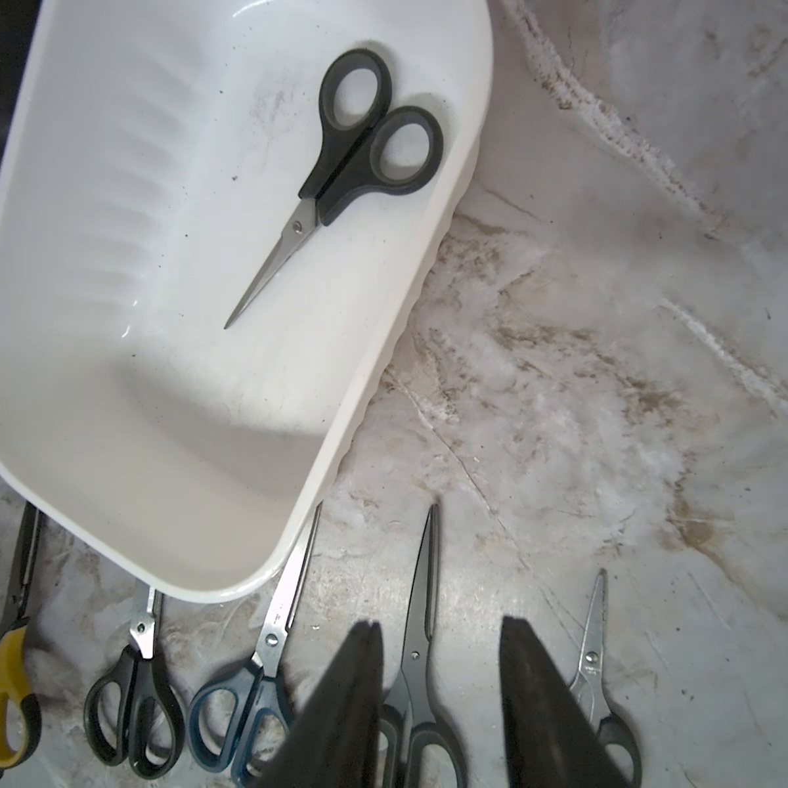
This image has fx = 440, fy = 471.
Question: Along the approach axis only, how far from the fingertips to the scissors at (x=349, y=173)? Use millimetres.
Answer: 159

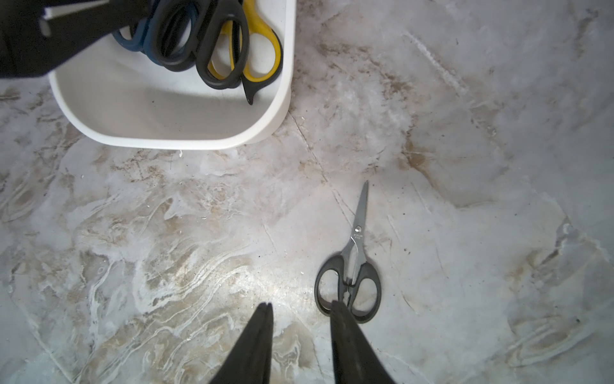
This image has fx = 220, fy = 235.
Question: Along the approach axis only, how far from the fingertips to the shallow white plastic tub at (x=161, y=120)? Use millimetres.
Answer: 151

